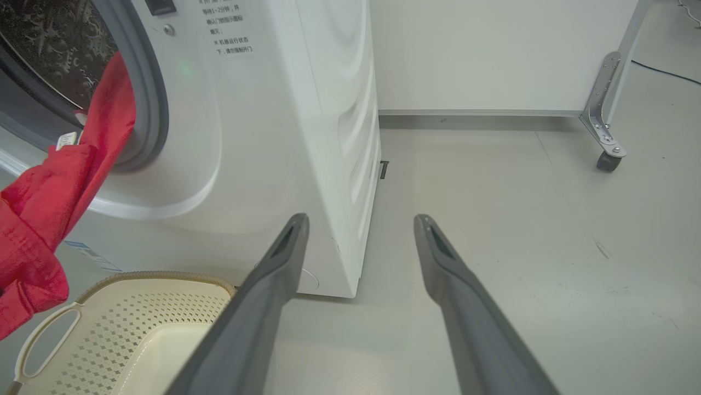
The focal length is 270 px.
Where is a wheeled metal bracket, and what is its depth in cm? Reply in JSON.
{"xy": [609, 72], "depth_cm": 61.5}
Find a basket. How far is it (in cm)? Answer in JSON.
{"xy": [149, 311], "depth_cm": 45.3}
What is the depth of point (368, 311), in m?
0.455
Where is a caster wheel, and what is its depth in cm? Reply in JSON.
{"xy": [607, 163], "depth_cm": 61.3}
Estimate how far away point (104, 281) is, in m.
0.400
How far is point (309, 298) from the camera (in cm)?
48.5
